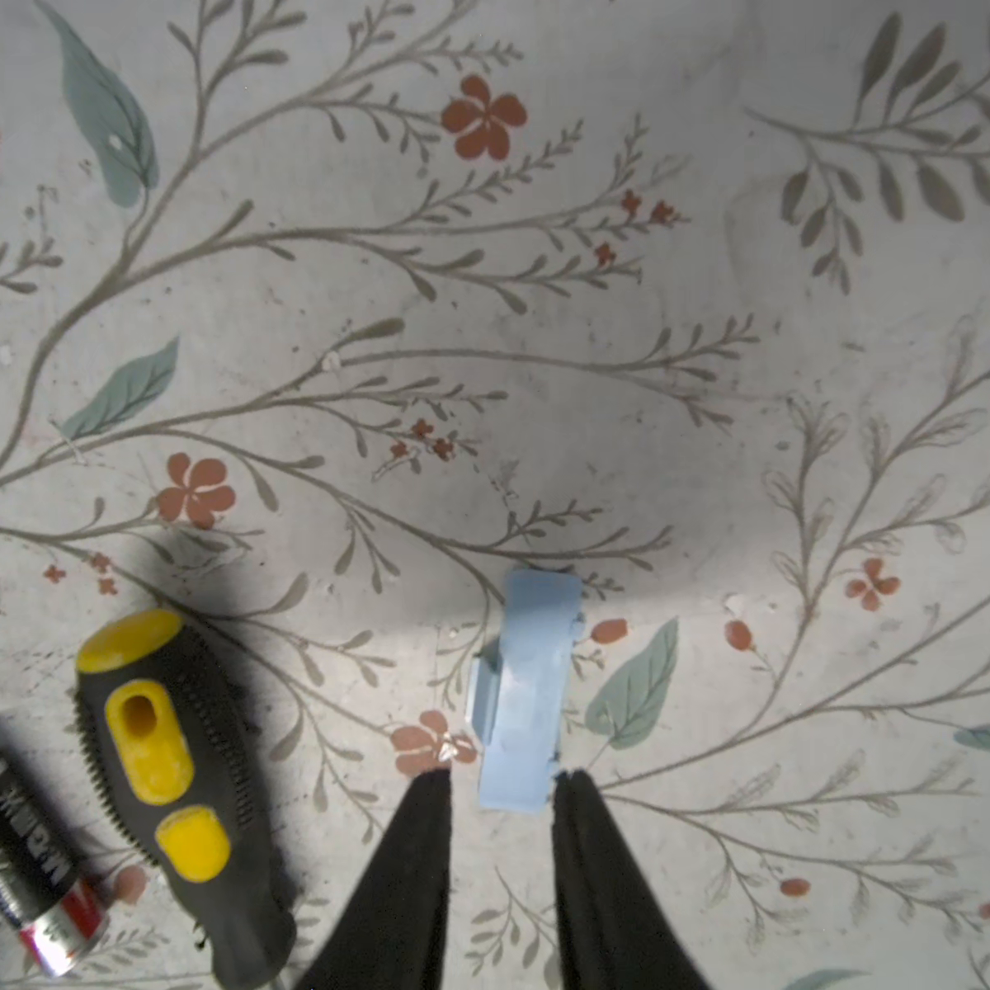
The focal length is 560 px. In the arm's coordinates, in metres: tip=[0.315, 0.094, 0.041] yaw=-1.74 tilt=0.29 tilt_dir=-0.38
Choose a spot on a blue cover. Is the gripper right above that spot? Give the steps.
Blue cover: at (525, 695)
Spot straight below the gripper: (503, 685)
Error right in the picture ≈ 0.005 m
Error up in the picture ≈ -0.002 m
Picture right, in the arm's axes = (cos(yaw), sin(yaw)) = (cos(-1.74), sin(-1.74)) = (-0.168, -0.986)
Picture up, in the arm's axes = (-sin(yaw), cos(yaw)) = (0.986, -0.168)
Move = error right × picture right + error up × picture up = 0.005 × (-0.168, -0.986) + (-0.002) × (0.986, -0.168) = (-0.003, -0.005) m
Goal = tip + move = (0.315, 0.094) + (-0.003, -0.005) = (0.312, 0.089) m
Distance to move = √((-0.003)² + (-0.005)²) = 0.006 m
Lined up (within 0.02 m)? 0.006 < 0.02, so yes
